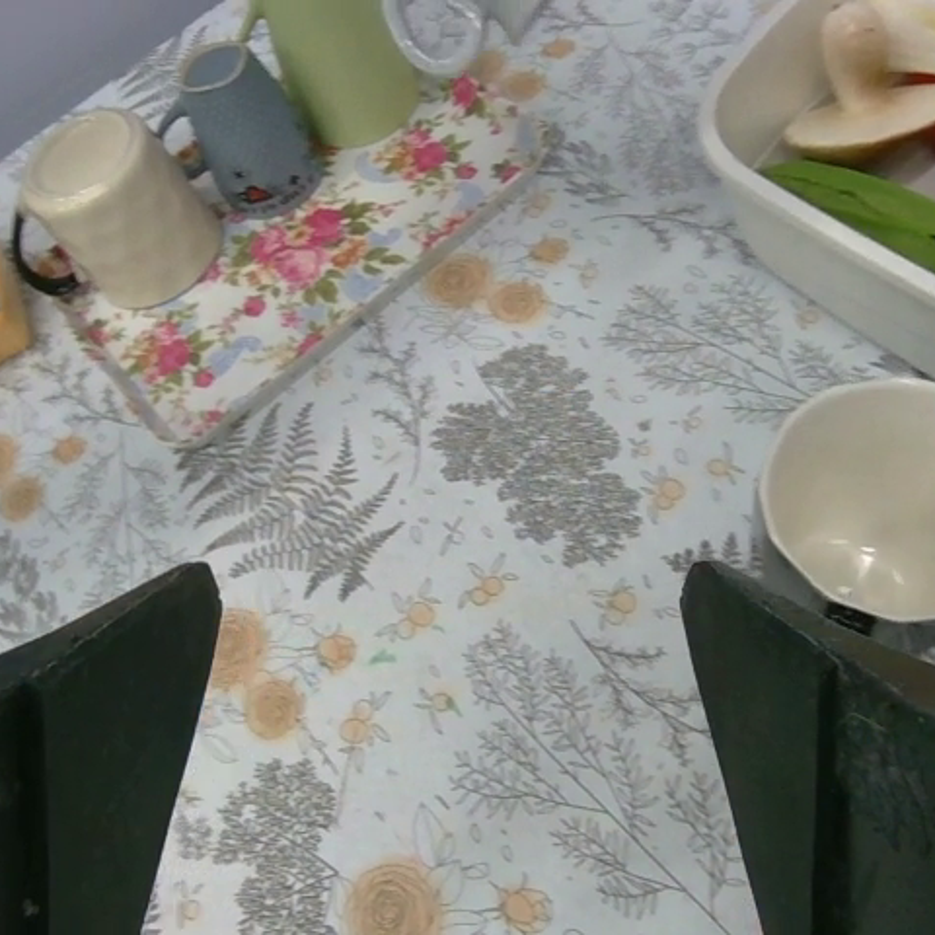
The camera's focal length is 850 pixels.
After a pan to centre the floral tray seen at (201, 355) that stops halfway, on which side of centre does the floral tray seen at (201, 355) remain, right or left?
left
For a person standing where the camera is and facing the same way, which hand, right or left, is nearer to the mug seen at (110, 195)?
left
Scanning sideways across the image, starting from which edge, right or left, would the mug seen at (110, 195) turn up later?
right
